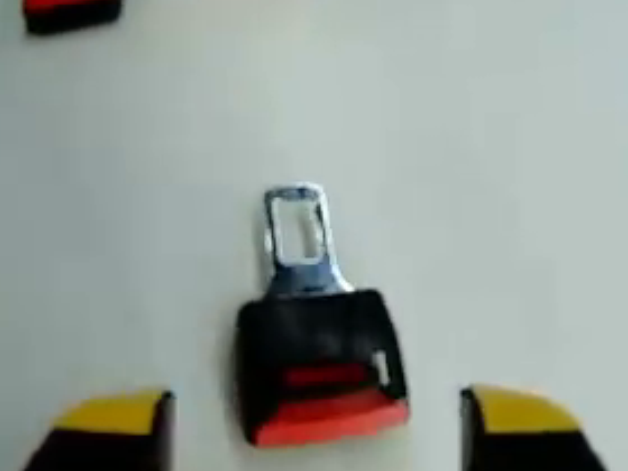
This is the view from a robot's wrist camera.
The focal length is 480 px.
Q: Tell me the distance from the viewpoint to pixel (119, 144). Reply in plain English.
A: Depth: 7.2 inches.
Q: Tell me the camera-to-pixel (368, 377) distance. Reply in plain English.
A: That's 5.4 inches.
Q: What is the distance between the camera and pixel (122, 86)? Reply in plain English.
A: I'd say 7.7 inches.
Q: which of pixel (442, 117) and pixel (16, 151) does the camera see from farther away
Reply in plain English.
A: Pixel (442, 117) is deeper.
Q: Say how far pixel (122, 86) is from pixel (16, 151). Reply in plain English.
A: About 2.2 inches, straight-line.
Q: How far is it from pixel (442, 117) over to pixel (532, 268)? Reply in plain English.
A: Close to 3.2 inches.
